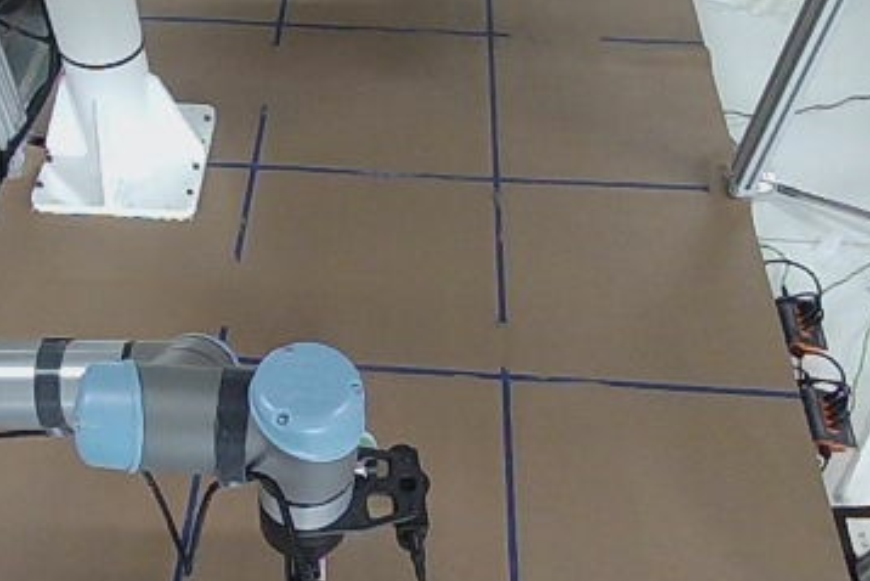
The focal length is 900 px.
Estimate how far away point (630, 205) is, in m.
1.44
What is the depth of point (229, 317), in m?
1.30
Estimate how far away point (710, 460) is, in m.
1.16
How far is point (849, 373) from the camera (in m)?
1.34
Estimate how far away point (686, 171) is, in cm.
148.2
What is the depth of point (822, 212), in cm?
157.0
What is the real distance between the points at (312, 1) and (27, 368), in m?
1.31
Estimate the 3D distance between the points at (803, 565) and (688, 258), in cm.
50.2
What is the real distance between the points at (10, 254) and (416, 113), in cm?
72.4
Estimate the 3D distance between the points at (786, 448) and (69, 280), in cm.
103.3
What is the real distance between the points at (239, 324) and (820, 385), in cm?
85.5
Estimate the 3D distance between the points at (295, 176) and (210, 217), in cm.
16.3
